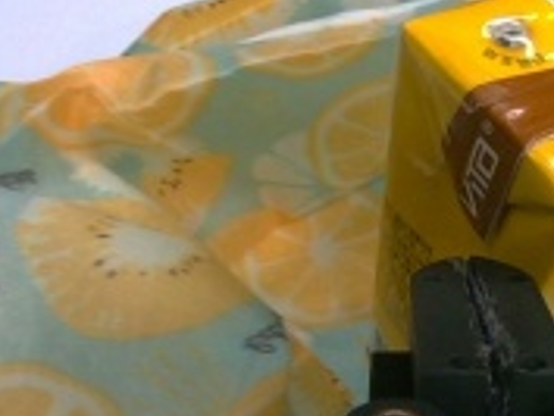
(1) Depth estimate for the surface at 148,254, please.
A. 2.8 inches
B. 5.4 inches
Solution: B. 5.4 inches
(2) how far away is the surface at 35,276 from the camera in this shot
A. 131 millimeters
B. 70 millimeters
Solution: A. 131 millimeters
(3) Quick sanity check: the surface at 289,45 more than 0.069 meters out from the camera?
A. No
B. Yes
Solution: B. Yes
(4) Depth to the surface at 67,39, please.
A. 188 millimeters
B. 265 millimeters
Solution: B. 265 millimeters
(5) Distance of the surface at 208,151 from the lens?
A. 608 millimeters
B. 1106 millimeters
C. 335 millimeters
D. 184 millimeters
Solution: D. 184 millimeters
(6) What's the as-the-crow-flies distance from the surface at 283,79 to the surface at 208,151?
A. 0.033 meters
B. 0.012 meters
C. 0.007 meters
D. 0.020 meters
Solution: A. 0.033 meters
